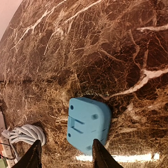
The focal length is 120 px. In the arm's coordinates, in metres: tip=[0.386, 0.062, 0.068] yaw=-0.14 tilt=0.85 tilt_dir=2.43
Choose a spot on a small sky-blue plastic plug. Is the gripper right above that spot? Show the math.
Small sky-blue plastic plug: pixel (89, 129)
Spot straight below the gripper: (92, 130)
Offset right in the image ≈ -0.004 m
Offset up in the image ≈ -0.001 m
Image right, in the arm's axes = (cos(yaw), sin(yaw)) = (cos(-0.14), sin(-0.14)) = (0.990, -0.140)
Image up, in the arm's axes = (-sin(yaw), cos(yaw)) = (0.140, 0.990)
Move = offset right × image right + offset up × image up = -0.004 × (0.990, -0.140) + (-0.001) × (0.140, 0.990) = (-0.004, 0.000) m
Goal = tip + move = (0.386, 0.062) + (-0.004, 0.000) = (0.382, 0.062) m
Distance to move = √((-0.004)² + 0.000²) = 0.004 m
Lined up (within 0.02 m)? 0.004 < 0.02, so yes
